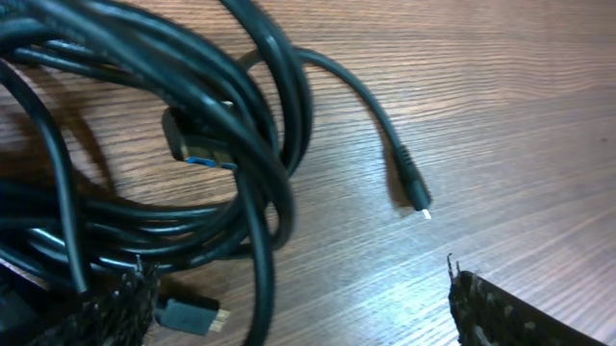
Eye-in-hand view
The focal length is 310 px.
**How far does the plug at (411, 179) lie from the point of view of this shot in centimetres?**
18.2 cm.

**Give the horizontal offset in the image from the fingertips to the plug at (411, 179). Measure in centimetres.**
Right: 6.0 cm.

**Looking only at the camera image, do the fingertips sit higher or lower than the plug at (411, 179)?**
Lower.

